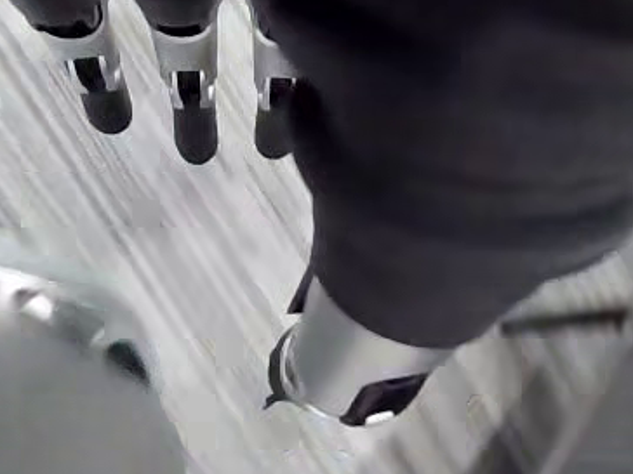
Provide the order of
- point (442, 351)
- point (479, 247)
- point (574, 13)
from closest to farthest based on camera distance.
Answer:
point (574, 13) < point (479, 247) < point (442, 351)

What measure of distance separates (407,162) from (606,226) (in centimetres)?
3.1

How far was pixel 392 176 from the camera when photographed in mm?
75

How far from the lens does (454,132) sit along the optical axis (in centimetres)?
6.5

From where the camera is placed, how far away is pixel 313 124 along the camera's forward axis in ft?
0.246

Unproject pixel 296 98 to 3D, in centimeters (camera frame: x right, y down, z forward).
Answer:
(-0.3, -2.1, 7.6)

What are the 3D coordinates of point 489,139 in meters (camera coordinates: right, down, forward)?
(0.020, -0.012, 0.064)

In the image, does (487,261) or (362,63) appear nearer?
(362,63)

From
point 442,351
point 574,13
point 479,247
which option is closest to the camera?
point 574,13

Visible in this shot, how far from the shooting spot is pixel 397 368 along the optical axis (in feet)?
0.410

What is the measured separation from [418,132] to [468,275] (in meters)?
0.033

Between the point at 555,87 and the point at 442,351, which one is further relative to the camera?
the point at 442,351

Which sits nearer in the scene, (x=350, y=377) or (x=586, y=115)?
(x=586, y=115)

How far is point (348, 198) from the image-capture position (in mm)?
83

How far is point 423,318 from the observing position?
10.7cm

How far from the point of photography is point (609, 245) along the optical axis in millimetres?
86

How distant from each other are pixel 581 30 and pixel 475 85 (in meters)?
0.011

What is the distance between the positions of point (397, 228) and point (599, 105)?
0.034 m

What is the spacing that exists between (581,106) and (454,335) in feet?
0.230

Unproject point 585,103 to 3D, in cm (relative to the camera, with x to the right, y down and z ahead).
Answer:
(2.7, -1.4, 5.7)

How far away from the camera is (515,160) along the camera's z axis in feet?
0.217

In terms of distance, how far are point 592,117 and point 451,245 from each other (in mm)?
30

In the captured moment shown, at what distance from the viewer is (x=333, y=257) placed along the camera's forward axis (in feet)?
0.323
